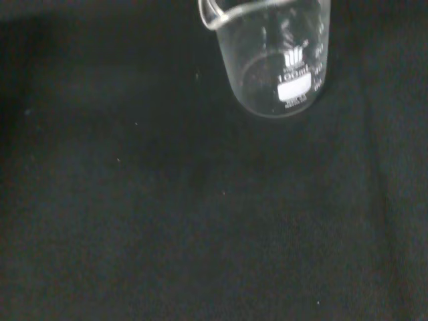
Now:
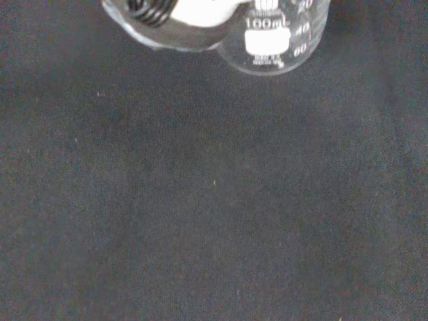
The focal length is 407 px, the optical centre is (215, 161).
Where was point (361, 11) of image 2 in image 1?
[351, 56]
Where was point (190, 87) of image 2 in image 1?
[209, 119]
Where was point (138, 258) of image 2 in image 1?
[161, 253]
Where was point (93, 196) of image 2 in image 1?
[129, 204]
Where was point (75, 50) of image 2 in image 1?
[120, 90]
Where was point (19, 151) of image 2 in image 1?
[74, 168]
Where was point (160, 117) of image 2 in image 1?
[184, 142]
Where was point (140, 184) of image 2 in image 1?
[166, 195]
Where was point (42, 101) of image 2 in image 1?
[93, 130]
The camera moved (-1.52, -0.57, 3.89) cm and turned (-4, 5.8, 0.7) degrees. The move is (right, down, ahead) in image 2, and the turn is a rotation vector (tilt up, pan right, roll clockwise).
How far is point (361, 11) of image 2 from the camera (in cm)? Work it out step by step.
In image 1: (351, 56)
Lens distortion: small
With the camera's turn undone = (351, 56) rotated by (4, -5.8, -0.7) degrees = (307, 27)
Shift in x = 307 - 361 = -54 px
Pixels from centre = 307 - 215 = 92 px
Depth = (focal length * move right - pixels from centre * move ahead) / shift = (407 * (-1.52) - 92 * 3.89) / (-54) = (-618.64 - 357.88) / (-54) = -976.52 / (-54) = 18.1 cm
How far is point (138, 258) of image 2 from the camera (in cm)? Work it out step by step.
In image 1: (161, 253)
Lens distortion: small
With the camera's turn undone = (161, 253) rotated by (4, -5.8, -0.7) degrees = (120, 226)
Shift in y = 226 - 258 = -32 px
Pixels from centre = 226 - 161 = 65 px
Depth = (focal length * move down - pixels from centre * move ahead) / shift = (407 * (-0.57) - 65 * 3.89) / (-32) = (-231.99 - 252.85) / (-32) = -484.84 / (-32) = 15.2 cm
